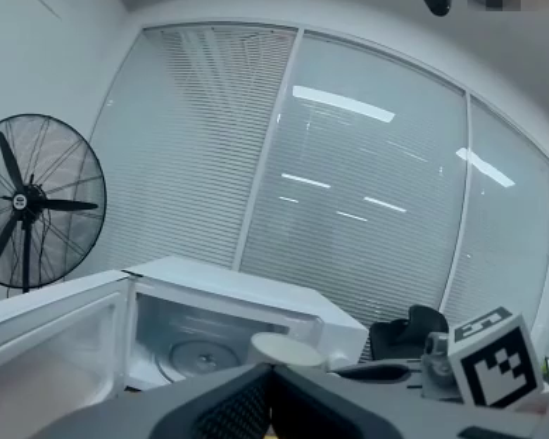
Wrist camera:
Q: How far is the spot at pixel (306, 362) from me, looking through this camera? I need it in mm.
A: 172 millimeters
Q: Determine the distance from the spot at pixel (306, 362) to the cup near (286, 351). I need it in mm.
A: 25 millimeters
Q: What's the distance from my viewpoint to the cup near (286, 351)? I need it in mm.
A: 189 millimeters
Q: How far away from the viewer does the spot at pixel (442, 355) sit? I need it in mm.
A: 143 millimeters
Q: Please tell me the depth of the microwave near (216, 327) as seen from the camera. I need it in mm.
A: 557 millimeters
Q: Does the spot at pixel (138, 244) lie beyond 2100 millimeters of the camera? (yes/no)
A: no
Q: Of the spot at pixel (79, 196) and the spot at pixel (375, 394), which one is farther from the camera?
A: the spot at pixel (79, 196)
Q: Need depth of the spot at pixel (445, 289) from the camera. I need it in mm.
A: 906 millimeters
